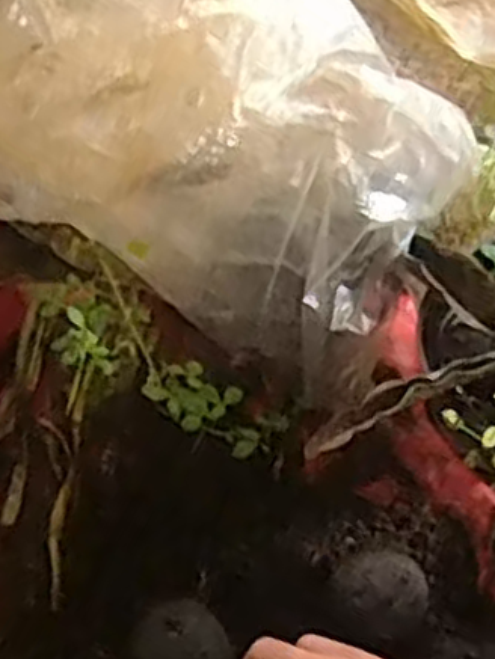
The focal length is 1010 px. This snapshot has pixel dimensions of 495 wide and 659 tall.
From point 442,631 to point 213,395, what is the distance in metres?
0.21

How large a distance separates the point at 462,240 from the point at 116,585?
14.10 inches

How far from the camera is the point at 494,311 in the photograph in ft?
2.01

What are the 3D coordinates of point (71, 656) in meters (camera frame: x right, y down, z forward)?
(-0.115, 0.213, 0.639)

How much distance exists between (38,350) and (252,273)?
0.609 feet

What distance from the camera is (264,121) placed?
0.52m

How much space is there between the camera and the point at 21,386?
2.356 feet

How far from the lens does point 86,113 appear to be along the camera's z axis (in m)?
0.55

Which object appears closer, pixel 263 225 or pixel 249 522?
pixel 263 225

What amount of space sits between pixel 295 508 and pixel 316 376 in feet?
0.35

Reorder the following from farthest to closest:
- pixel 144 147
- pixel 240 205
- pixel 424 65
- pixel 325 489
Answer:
pixel 424 65 > pixel 325 489 > pixel 240 205 > pixel 144 147

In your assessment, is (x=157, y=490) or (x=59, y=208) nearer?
(x=59, y=208)

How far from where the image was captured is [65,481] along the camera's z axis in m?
0.69

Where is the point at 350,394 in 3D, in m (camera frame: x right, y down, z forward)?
(0.065, 0.042, 0.638)

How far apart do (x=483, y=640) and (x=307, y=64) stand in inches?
14.53

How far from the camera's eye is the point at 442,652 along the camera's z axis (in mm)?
628

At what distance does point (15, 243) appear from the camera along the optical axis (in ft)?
2.19

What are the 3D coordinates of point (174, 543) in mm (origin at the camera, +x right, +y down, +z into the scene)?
(-50, 147, 679)

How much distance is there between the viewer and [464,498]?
678mm

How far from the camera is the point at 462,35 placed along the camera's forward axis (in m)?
0.82

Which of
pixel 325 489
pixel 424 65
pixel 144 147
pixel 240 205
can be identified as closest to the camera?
pixel 144 147

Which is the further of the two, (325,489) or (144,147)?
(325,489)
